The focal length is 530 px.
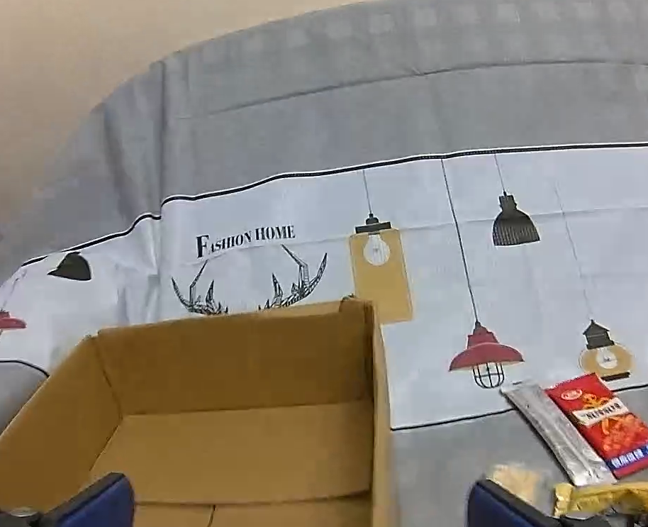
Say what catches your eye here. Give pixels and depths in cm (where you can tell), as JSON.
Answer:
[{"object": "silver stick", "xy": [557, 435], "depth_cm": 41.9}, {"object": "yellow wrapper", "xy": [632, 498], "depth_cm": 31.0}, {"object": "pale bar", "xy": [511, 484]}, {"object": "red packet", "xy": [607, 424], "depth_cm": 41.4}]

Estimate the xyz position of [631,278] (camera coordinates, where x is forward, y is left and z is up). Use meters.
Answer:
(0.553, -0.361, -0.003)

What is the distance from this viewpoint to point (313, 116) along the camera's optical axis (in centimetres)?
67.5

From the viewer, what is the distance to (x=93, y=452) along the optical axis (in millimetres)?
446

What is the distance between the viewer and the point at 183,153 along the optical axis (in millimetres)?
687

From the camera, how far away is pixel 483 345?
54.1 cm

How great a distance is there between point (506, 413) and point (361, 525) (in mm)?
206

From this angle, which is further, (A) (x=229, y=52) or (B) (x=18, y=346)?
(A) (x=229, y=52)

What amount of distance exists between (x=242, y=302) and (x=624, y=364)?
1.409 feet

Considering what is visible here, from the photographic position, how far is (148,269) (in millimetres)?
644

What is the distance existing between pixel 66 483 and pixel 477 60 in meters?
0.68

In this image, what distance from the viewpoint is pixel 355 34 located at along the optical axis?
0.69 meters

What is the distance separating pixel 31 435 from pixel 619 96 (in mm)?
784

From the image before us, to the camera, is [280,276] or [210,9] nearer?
[280,276]

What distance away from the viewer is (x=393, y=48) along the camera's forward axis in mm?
679

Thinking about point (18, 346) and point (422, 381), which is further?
point (422, 381)

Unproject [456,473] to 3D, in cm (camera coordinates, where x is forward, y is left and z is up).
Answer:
(41.6, -11.4, -17.4)

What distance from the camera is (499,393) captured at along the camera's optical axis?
1.641 ft
